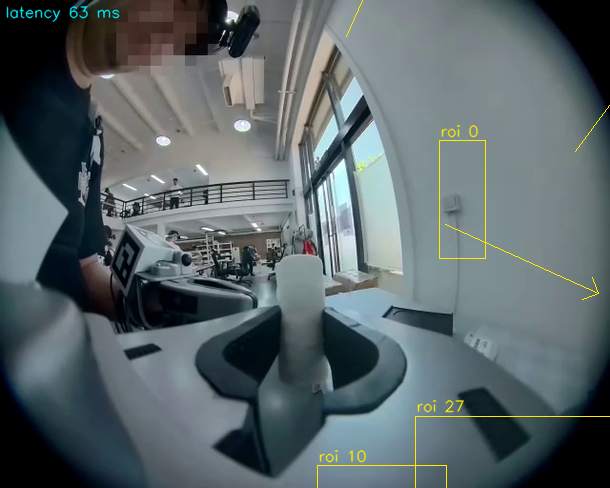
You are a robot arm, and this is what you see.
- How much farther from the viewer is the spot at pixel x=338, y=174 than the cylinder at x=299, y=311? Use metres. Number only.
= 2.26
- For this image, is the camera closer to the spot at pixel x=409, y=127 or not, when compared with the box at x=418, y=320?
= Nope.
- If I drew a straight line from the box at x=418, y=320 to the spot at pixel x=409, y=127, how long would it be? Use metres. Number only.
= 1.10
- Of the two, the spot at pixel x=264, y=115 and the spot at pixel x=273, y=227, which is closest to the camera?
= spot at pixel x=264, y=115
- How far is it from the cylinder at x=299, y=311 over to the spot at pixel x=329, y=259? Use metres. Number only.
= 3.03
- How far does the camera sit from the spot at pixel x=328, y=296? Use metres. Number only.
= 0.92
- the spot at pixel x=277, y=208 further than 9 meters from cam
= Nope.
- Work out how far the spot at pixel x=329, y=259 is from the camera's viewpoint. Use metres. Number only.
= 3.05
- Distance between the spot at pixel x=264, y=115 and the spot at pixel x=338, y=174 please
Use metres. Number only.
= 3.52
